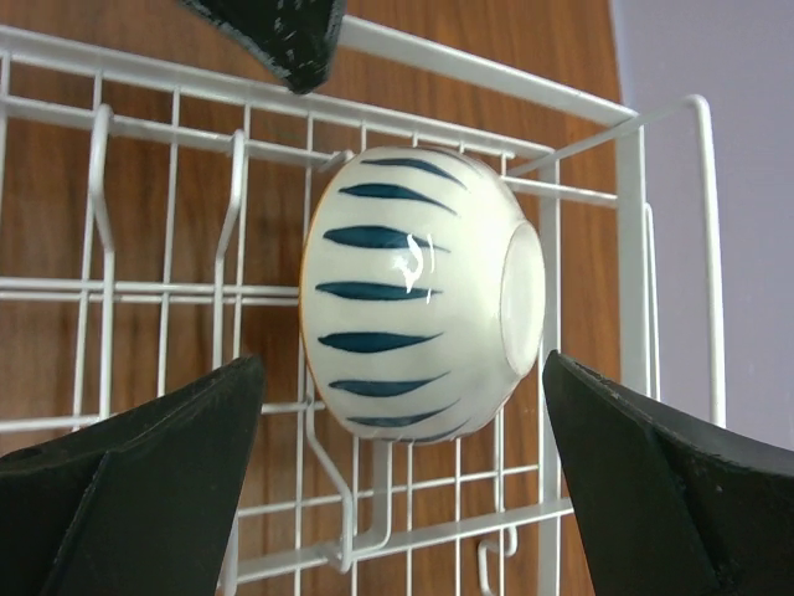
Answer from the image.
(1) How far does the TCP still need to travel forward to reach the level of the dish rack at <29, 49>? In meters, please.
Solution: Roughly 0.089 m.
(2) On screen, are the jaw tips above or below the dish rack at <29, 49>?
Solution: In the photo, the jaw tips are below the dish rack at <29, 49>.
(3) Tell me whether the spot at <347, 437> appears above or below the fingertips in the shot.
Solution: In the shot, the spot at <347, 437> is below the fingertips.
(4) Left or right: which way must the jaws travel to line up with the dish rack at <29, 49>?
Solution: My answer: left.
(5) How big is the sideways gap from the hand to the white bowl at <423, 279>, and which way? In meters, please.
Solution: I'd say 0.006 m to the right.
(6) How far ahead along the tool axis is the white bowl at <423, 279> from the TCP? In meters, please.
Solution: That'd be 0.010 m.
